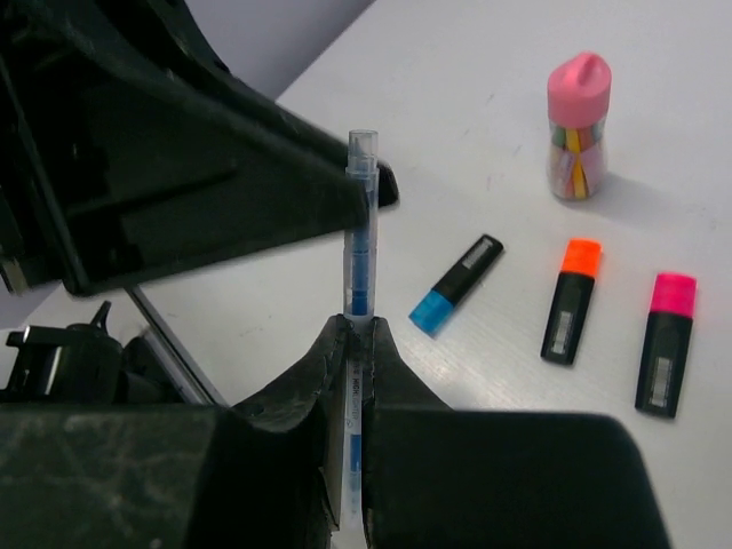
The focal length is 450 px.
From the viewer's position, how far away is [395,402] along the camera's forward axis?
0.079 m

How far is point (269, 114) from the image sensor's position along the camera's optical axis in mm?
141

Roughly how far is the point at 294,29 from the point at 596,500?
2.508ft

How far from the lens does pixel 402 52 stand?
600 millimetres

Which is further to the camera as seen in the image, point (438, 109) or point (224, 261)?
point (438, 109)

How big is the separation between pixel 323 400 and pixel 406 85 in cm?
55.0

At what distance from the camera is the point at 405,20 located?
63.4 cm

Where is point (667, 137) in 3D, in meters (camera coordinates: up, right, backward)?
(0.120, 0.263, -0.401)

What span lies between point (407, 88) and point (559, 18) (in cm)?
19.3

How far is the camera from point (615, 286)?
355 millimetres

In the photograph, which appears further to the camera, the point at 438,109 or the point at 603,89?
the point at 438,109

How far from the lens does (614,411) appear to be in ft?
1.032

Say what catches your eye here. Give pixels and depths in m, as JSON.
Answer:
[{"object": "thin pale pen", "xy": [360, 240], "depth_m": 0.129}]

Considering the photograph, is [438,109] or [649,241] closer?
[649,241]

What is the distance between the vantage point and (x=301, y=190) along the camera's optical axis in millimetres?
114

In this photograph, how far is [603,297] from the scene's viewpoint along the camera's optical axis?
35.5cm

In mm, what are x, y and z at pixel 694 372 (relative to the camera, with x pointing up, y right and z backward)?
(-70, 222, -308)

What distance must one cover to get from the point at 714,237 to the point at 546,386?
17.6cm
